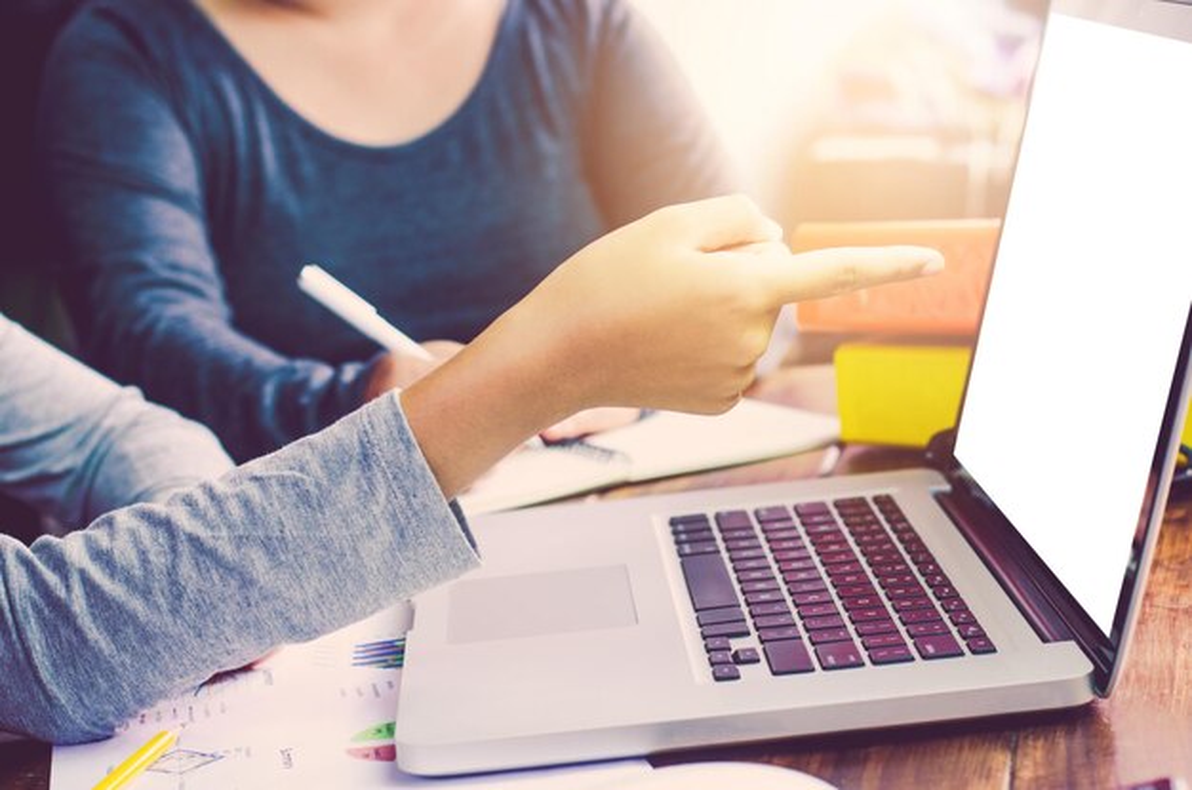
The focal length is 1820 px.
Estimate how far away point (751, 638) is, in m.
0.662
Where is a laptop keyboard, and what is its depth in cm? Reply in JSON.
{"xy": [819, 587], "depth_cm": 68.7}
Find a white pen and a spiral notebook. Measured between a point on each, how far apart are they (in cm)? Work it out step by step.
White pen: pixel (364, 316), depth ≈ 81.1 cm
Spiral notebook: pixel (650, 452), depth ≈ 87.2 cm
Difference in the image plane ≈ 14.3 cm
Depth difference = 87.2 − 81.1 = 6.1 cm
Straight-line distance = √(difference in the image plane² + depth difference²) = √(14.3² + 6.1²) = 15.5 cm
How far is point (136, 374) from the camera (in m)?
0.944
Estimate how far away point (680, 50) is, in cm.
99.6
